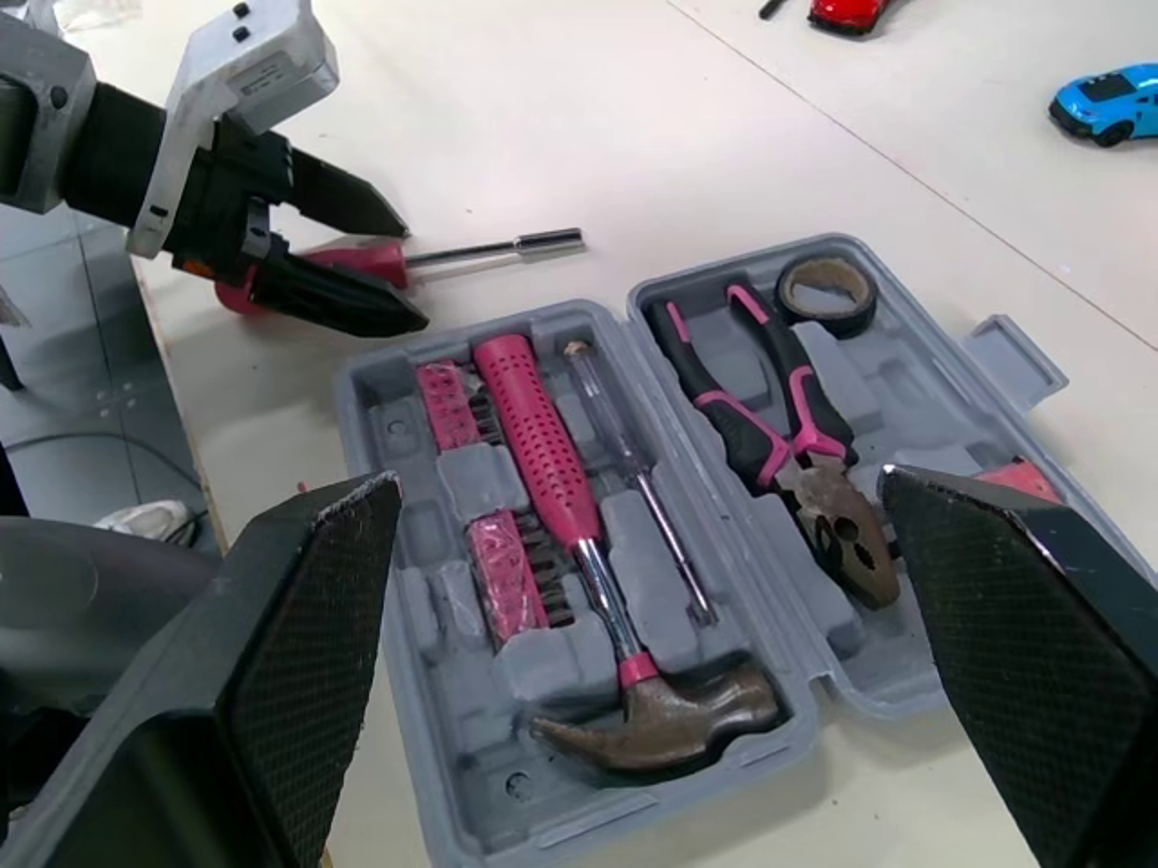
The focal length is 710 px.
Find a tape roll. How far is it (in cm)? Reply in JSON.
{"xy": [825, 272], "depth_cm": 32.1}
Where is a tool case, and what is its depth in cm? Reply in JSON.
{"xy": [930, 402], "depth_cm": 27.6}
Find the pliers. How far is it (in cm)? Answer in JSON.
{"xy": [802, 469], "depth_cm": 25.8}
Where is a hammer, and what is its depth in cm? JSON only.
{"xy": [673, 727], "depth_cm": 20.6}
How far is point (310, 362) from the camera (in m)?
0.317
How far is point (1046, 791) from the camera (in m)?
0.068
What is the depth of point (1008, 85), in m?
0.430
